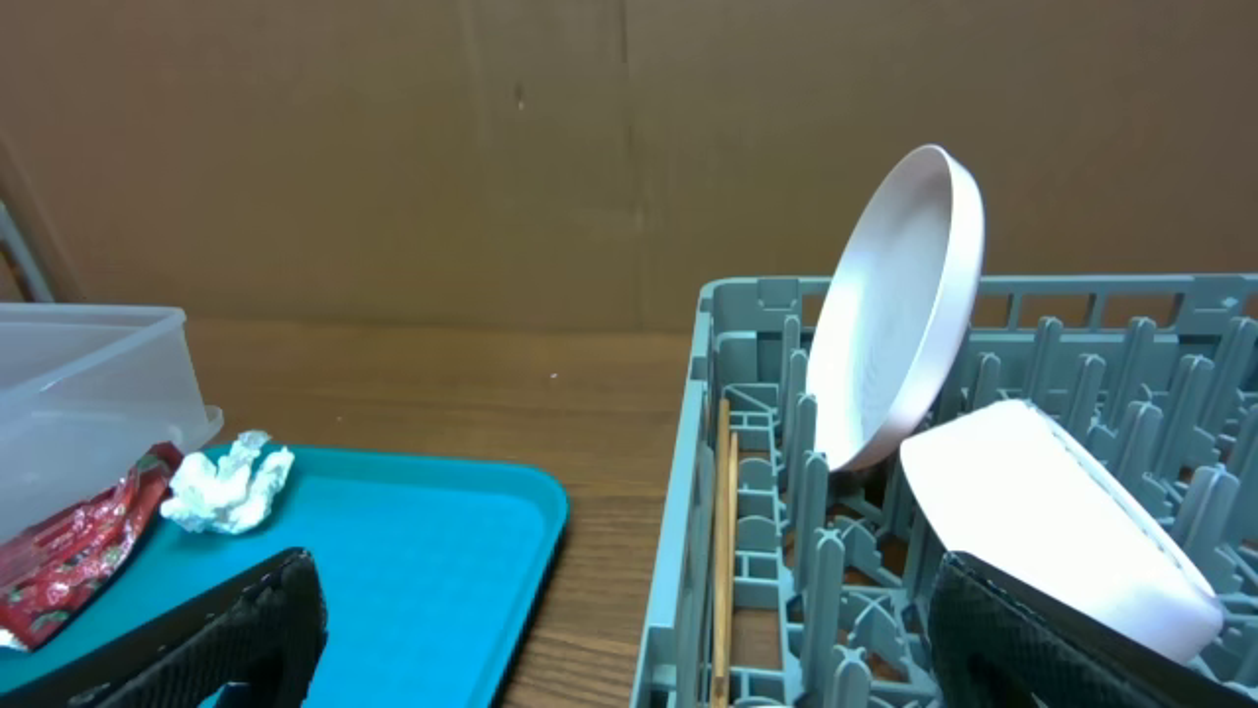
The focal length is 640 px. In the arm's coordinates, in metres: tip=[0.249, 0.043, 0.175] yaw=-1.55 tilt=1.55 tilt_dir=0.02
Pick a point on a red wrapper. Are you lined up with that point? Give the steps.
Red wrapper: pixel (63, 557)
Where the gripper would land if lowered vertically: below the picture
Offset right in the picture ≈ -0.324 m
Offset up in the picture ≈ 0.196 m
Picture right, in the arm's axes = (cos(yaw), sin(yaw)) = (cos(-1.55), sin(-1.55)) = (0.021, -1.000)
Picture up, in the arm's axes = (-sin(yaw), cos(yaw)) = (1.000, 0.021)
Move = offset right · picture right + offset up · picture up = -0.324 · (0.021, -1.000) + 0.196 · (1.000, 0.021) = (0.189, 0.328) m
New position = tip + move = (0.249, 0.043) + (0.189, 0.328) = (0.438, 0.371) m
Length of the move = √(0.189² + 0.328²) = 0.379 m
Lined up (within 0.02 m)? 0.379 ≥ 0.02, so no
